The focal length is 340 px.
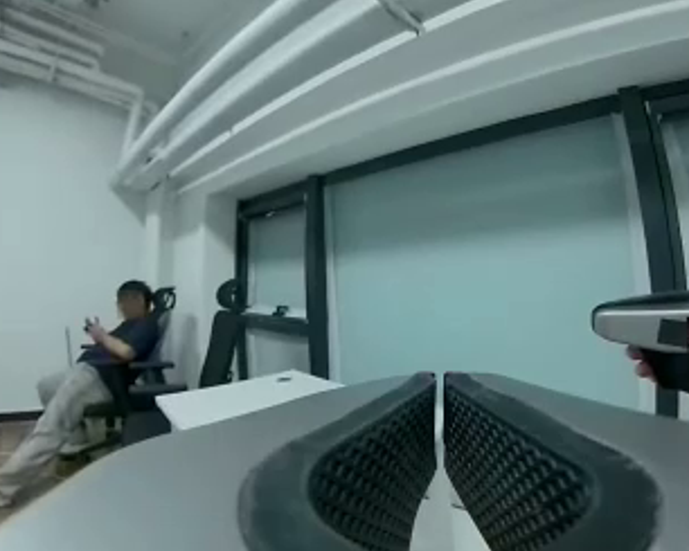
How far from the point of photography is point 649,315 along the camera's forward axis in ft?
0.62

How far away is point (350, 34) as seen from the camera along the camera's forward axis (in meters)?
1.00

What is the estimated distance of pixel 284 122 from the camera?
5.691 feet

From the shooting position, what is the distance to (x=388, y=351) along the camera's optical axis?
179.3cm

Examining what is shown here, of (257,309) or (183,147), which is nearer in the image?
(183,147)

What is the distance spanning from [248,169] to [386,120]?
111.2 cm

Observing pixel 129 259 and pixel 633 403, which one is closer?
pixel 633 403

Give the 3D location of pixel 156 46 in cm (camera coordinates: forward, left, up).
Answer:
(271.5, 191.1, 203.4)

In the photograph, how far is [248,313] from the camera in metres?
2.63

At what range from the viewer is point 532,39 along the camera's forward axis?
837mm

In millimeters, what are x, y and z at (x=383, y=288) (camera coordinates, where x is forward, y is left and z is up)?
(1792, -202, -73)

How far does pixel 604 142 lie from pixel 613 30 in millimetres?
447

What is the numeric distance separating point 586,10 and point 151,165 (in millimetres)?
2900

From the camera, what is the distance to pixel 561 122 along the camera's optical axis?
103.8 centimetres

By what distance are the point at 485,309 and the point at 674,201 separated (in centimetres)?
86.6

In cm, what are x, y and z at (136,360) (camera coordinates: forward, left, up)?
(209.2, 129.8, -55.5)

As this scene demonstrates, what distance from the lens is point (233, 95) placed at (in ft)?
4.97

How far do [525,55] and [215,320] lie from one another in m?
2.11

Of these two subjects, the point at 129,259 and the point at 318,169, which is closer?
the point at 318,169

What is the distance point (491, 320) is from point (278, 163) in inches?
54.41

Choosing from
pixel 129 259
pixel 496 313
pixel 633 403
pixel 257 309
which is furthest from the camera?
pixel 129 259

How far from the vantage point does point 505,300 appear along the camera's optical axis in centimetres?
131.2

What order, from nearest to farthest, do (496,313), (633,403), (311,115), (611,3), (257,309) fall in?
(611,3) < (633,403) < (496,313) < (311,115) < (257,309)
